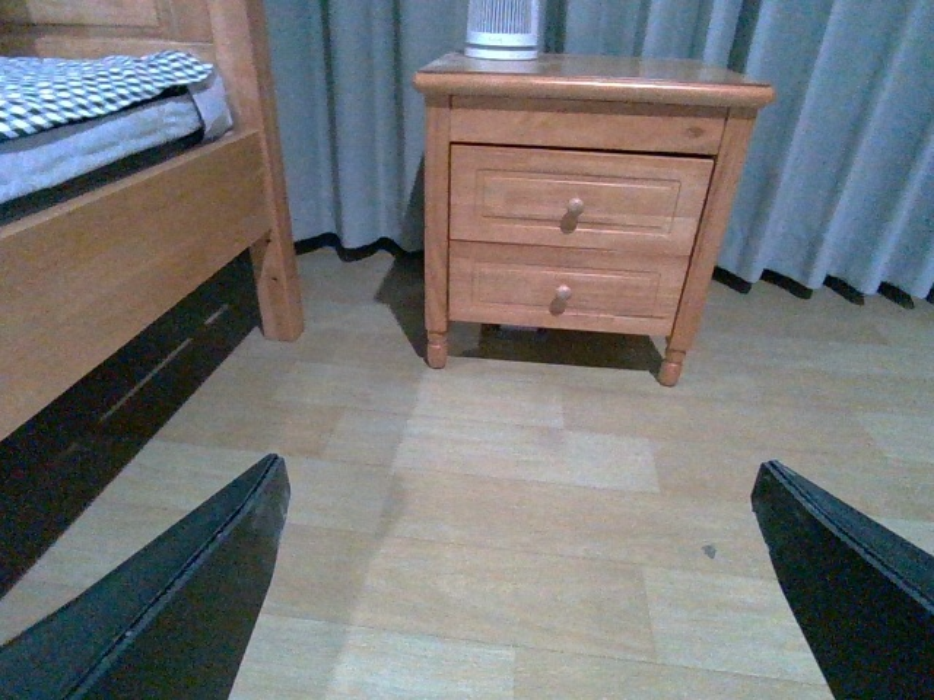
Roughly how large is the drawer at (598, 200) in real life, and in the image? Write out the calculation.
Real size: about 36.8 cm
Endpoints: (452, 192), (702, 207)
Size in pixels = sqrt((702 - 452)^2 + (207 - 192)^2) = 250 px
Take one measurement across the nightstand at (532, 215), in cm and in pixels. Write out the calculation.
Real size: about 44.0 cm
Endpoints: (426, 209), (724, 226)
Size in pixels = sqrt((724 - 426)^2 + (226 - 209)^2) = 298 px
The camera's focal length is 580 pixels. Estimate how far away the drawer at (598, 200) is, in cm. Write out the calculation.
Distance from the camera = focal length * real size / size in pixels = 580 * 36.8 / 250 = 85.4 cm
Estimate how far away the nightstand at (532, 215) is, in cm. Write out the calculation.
Distance from the camera = focal length * real size / size in pixels = 580 * 44.0 / 298 = 85.6 cm
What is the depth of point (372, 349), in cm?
108.9
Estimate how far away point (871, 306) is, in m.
1.308
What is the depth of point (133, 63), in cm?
72.1
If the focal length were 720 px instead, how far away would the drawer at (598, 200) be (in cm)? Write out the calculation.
Distance from the camera = focal length * real size / size in pixels = 720 * 36.8 / 250 = 106.0 cm
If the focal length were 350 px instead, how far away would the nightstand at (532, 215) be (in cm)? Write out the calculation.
Distance from the camera = focal length * real size / size in pixels = 350 * 44.0 / 298 = 51.7 cm
